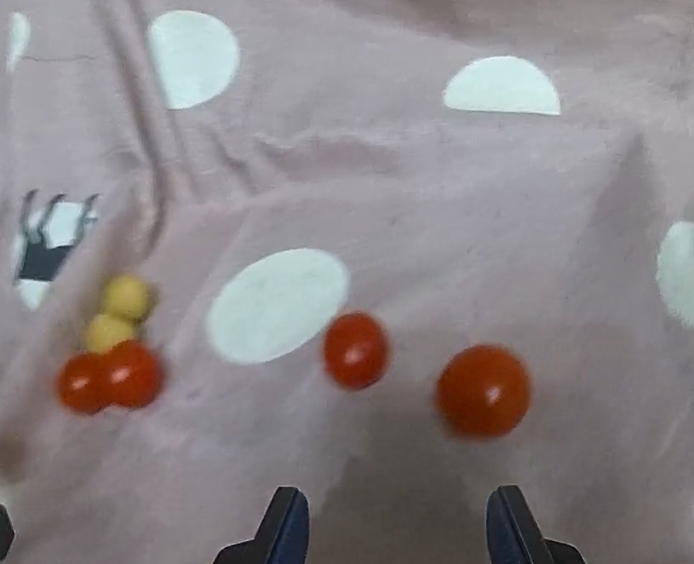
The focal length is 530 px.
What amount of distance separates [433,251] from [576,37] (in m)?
0.174

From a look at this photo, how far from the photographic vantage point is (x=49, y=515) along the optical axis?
17.4 centimetres

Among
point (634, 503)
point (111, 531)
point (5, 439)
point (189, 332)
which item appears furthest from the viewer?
point (189, 332)

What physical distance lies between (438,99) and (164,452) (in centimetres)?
23.9

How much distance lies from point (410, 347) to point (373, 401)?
2.8 cm

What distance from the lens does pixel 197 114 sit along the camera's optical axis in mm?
306

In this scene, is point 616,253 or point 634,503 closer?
point 634,503

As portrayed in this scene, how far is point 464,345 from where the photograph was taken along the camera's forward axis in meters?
0.195

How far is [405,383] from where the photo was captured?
0.626 feet

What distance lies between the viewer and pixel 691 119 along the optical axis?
0.863ft

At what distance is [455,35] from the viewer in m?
0.301

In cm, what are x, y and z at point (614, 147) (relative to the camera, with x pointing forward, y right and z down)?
(22.6, 12.6, -6.9)

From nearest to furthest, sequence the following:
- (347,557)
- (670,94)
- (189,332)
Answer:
(347,557) < (189,332) < (670,94)

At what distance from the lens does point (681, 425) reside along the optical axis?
0.122 metres

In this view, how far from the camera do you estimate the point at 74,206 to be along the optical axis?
0.997 feet

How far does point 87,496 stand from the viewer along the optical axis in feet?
0.600

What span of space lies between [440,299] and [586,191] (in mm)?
88

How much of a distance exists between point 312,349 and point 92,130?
22.0 centimetres

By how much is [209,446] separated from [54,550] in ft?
0.251

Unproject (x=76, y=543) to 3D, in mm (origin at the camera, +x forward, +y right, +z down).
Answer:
(161, -106, 93)

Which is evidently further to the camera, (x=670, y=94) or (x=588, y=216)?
(x=670, y=94)

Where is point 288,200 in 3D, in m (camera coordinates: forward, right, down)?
(0.300, -0.034, -0.047)
